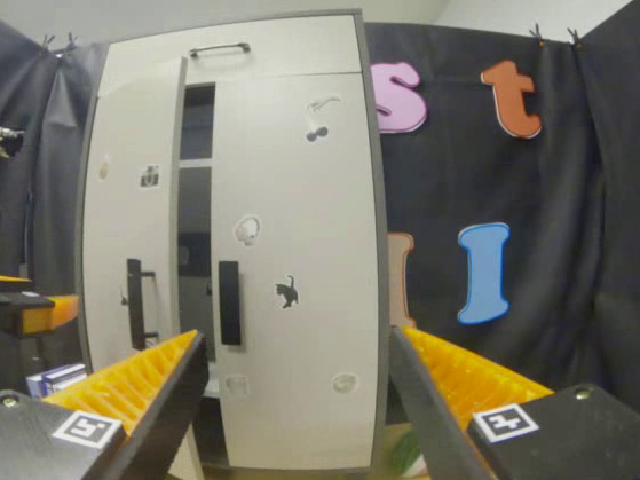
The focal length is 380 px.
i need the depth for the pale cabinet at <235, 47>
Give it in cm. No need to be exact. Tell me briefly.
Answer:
Depth: 57 cm.
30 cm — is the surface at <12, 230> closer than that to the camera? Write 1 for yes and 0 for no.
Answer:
0
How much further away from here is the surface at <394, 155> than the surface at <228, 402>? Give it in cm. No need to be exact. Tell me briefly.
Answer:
About 39 cm.
